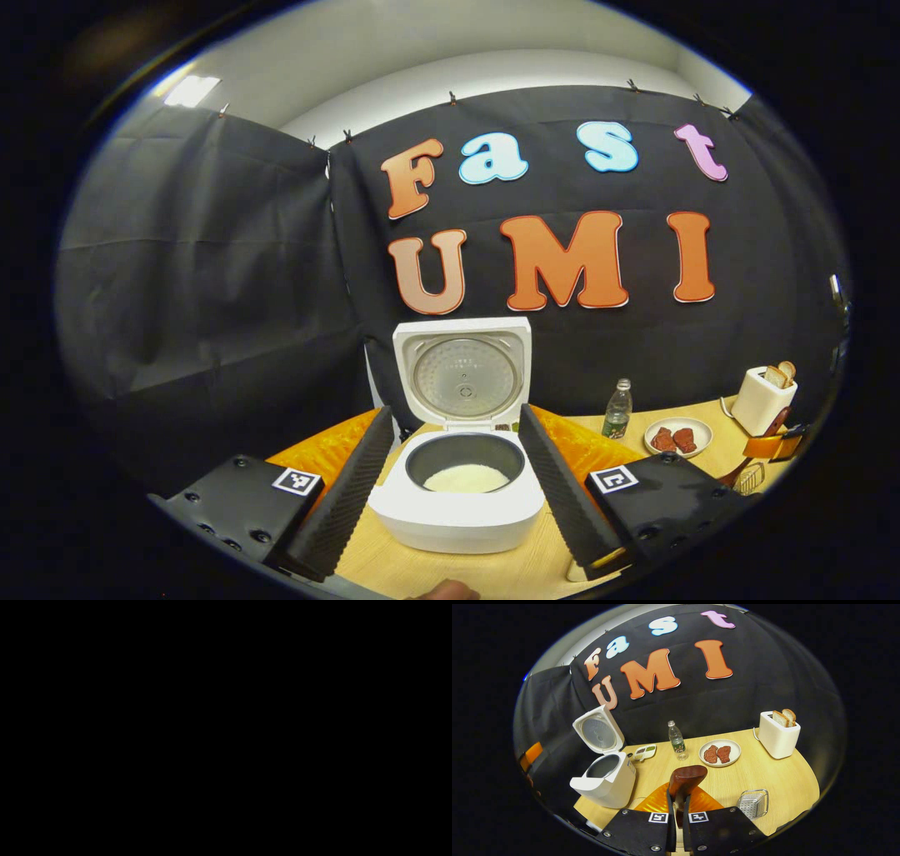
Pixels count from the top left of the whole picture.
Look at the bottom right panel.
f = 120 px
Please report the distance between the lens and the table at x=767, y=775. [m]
0.278 metres
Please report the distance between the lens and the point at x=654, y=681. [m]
0.600 metres
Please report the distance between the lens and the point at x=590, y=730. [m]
0.401 metres
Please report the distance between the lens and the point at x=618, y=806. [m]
0.270 metres
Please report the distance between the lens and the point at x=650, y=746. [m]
0.765 metres
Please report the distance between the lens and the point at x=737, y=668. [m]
0.461 metres
